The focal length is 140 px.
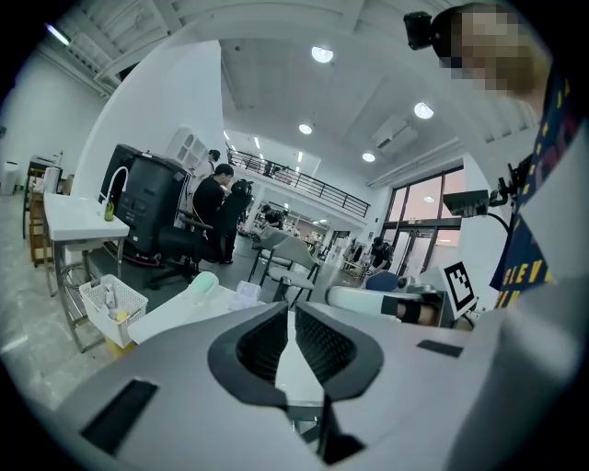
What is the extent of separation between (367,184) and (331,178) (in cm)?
192.0

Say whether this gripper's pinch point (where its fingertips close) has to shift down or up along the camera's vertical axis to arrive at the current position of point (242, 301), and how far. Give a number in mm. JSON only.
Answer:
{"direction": "down", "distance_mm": 192}

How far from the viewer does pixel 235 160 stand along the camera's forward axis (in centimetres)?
623.8

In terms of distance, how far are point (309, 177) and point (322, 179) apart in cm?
64.0

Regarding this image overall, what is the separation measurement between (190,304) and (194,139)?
9.885 feet

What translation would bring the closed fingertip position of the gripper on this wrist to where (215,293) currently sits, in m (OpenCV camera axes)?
(-0.319, 0.185, 0.379)

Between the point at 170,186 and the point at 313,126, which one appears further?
the point at 313,126

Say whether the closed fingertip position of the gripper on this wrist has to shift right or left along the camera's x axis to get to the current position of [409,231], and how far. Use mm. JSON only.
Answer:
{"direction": "right", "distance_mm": 3926}

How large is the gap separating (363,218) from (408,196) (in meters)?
2.173

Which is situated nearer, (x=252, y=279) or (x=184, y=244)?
(x=184, y=244)

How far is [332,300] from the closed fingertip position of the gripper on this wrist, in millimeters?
64

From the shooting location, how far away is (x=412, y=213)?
13.000 feet

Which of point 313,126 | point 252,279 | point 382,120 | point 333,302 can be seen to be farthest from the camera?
point 313,126

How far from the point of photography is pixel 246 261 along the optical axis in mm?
2451

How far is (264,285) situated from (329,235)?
5.417m

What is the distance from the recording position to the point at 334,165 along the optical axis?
6.421m

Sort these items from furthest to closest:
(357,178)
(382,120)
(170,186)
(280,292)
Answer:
(357,178) → (382,120) → (170,186) → (280,292)

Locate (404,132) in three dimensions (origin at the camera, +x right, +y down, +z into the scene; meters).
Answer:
(3.535, -3.246, 3.111)

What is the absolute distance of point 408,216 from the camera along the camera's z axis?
415.0cm

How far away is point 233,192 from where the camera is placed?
121.3cm

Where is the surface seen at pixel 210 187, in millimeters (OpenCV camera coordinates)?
(-933, -532, 1379)

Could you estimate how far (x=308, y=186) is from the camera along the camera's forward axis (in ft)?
20.594

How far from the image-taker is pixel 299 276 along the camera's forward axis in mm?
1343

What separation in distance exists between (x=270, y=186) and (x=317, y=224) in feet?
9.438

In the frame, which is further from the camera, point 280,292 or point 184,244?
point 184,244

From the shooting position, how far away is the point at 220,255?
3.622ft

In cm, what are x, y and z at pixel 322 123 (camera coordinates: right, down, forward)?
(119.0, -454.8, 473.5)
